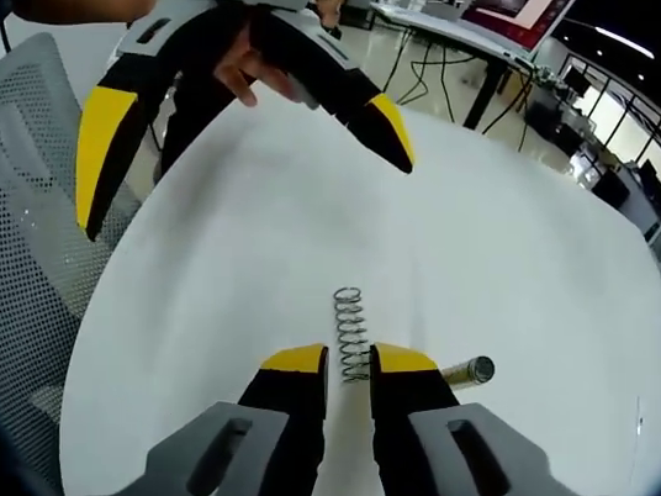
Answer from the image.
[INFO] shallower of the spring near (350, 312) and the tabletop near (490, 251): the spring
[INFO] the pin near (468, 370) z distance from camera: 3.1 in
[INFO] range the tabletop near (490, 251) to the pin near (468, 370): 5.9 in
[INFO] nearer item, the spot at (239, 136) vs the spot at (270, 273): the spot at (270, 273)
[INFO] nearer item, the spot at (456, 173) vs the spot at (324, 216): the spot at (324, 216)
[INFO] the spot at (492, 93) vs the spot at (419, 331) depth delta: 13.4 in
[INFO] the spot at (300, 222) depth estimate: 7.0 in
